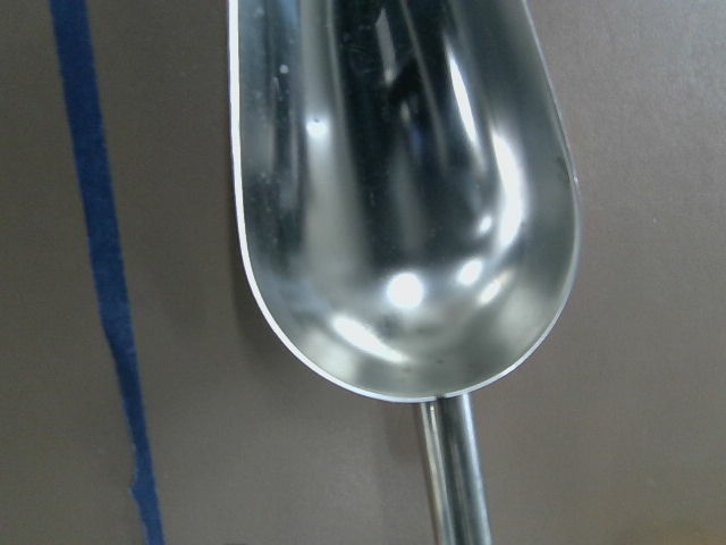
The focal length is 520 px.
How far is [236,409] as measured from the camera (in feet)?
0.64

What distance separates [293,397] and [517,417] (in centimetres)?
9.5

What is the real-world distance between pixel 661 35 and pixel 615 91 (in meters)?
0.03

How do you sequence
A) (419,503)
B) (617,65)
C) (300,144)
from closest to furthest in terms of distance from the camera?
(300,144) → (617,65) → (419,503)

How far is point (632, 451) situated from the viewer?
0.782 feet

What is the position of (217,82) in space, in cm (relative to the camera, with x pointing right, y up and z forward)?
(-4.6, 5.9, 16.4)

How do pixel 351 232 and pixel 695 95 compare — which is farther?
pixel 695 95

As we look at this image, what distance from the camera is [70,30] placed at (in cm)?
15.3

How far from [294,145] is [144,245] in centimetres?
6.0

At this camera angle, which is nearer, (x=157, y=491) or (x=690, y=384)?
(x=157, y=491)

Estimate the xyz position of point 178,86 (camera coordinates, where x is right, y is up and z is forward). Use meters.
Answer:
(-0.057, 0.057, 0.162)

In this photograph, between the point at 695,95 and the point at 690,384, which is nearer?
the point at 695,95

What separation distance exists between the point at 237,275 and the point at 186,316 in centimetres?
2.3

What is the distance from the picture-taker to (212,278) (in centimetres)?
18.1

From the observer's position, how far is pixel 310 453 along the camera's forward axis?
8.15 inches

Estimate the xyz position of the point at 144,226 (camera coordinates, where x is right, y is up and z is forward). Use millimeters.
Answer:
(-72, 15, 172)

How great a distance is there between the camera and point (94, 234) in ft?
0.56

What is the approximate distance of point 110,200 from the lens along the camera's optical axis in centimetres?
16.8

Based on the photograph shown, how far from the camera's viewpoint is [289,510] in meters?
0.21

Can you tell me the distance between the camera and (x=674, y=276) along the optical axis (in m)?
0.22

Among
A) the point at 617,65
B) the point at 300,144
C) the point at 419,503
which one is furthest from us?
the point at 419,503

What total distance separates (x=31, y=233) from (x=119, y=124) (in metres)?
0.04

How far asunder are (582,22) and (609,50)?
15 millimetres
